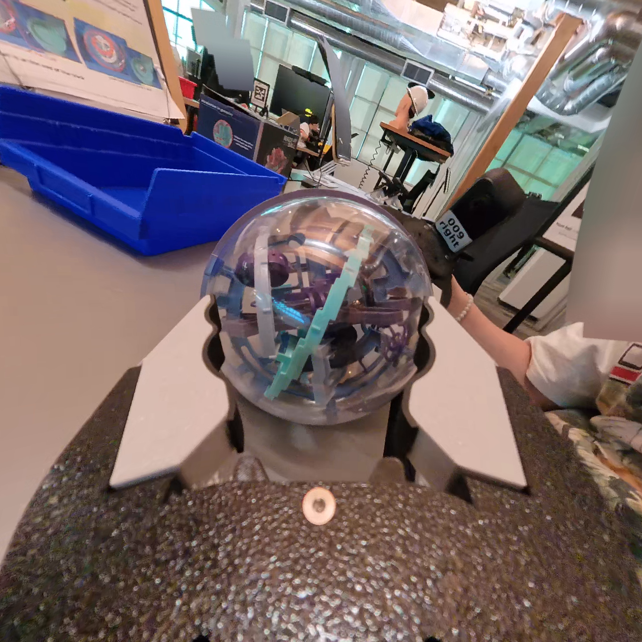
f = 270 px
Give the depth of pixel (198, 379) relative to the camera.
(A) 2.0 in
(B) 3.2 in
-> (B) 3.2 in
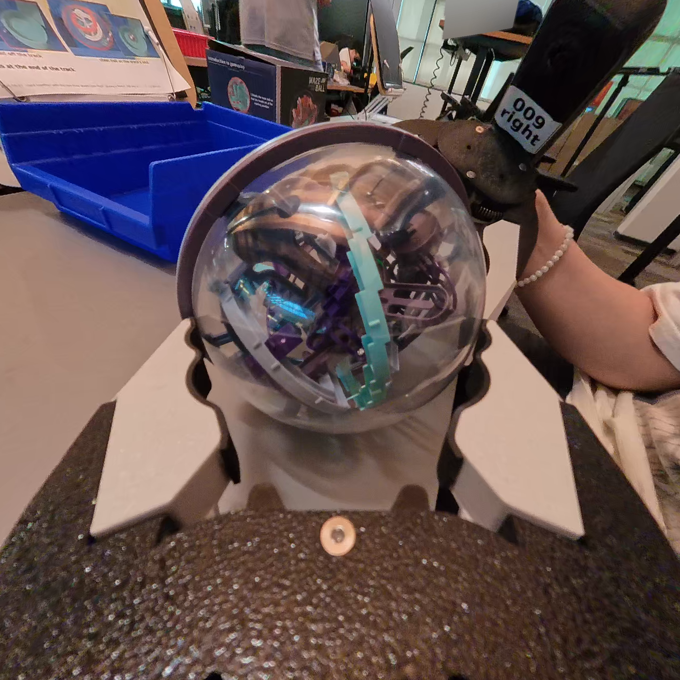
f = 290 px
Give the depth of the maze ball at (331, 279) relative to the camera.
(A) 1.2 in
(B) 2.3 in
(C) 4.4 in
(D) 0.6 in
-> (C) 4.4 in
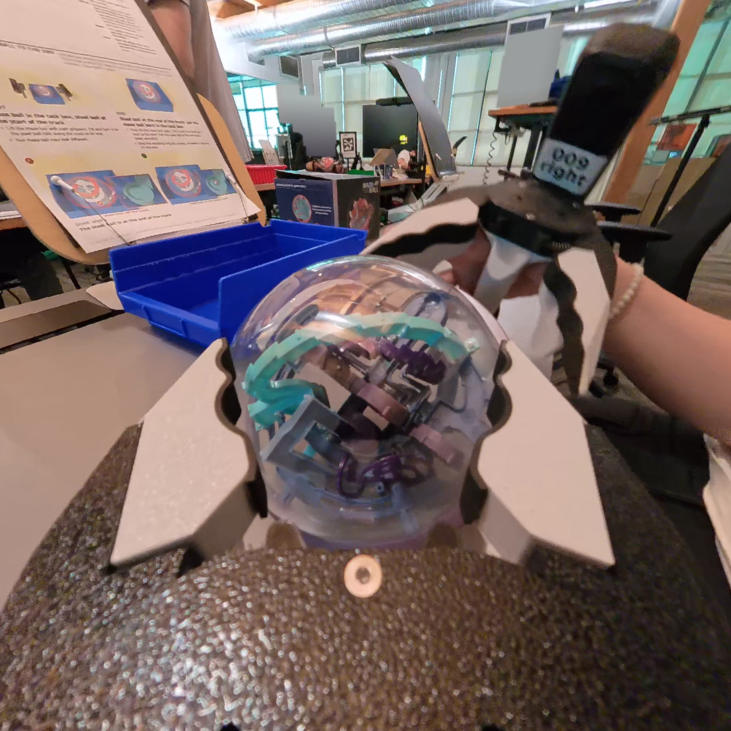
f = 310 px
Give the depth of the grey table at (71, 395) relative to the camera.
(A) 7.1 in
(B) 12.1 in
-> (B) 12.1 in
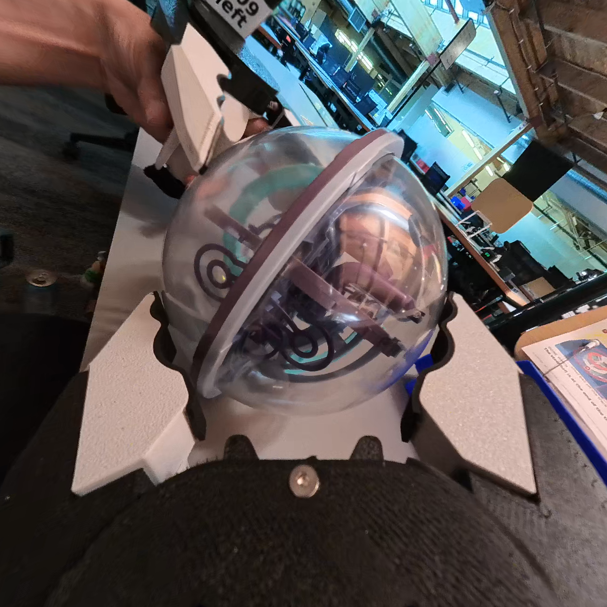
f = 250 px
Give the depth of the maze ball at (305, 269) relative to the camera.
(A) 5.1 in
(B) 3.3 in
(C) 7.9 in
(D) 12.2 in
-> (B) 3.3 in
